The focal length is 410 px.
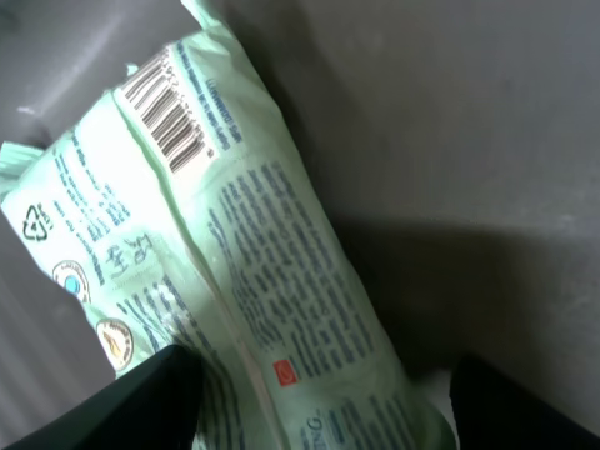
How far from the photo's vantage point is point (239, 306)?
8.4cm

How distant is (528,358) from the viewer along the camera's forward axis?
9.1 cm

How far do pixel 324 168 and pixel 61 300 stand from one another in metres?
0.09

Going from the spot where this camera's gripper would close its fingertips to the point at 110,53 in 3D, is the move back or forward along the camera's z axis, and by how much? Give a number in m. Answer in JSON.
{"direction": "forward", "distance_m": 0.019}

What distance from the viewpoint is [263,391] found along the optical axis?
0.08 m

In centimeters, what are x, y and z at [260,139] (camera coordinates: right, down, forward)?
(-0.8, -1.7, 8.2)

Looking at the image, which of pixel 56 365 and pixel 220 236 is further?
pixel 56 365

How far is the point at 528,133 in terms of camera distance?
85mm

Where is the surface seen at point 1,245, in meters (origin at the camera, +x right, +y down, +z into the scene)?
(-0.096, 0.007, 0.135)

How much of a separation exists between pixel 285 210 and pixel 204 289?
0.079 ft

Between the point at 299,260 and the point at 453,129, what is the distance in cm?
4.6

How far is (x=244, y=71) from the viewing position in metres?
0.09

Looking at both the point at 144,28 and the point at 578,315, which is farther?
the point at 144,28

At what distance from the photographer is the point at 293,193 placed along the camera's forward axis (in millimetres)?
81

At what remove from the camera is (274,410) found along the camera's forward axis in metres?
0.08

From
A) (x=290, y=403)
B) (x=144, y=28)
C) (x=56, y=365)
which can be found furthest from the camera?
(x=56, y=365)

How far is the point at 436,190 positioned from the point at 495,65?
0.097 ft

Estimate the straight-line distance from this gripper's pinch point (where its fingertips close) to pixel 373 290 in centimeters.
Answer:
2.3

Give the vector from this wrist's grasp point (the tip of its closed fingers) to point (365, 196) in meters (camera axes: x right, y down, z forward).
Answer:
(0.011, -0.041, 0.003)

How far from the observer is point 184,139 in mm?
85

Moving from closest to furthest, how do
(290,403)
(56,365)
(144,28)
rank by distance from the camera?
(290,403) < (144,28) < (56,365)

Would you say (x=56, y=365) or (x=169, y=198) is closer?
(x=169, y=198)

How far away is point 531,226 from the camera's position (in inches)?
3.44

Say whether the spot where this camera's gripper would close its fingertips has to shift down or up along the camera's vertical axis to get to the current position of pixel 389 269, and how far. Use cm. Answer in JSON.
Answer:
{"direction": "up", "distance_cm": 2.3}

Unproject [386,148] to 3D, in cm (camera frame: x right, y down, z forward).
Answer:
(2.1, -1.8, 9.5)

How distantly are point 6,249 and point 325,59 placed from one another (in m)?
0.12

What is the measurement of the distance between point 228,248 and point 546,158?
71 mm
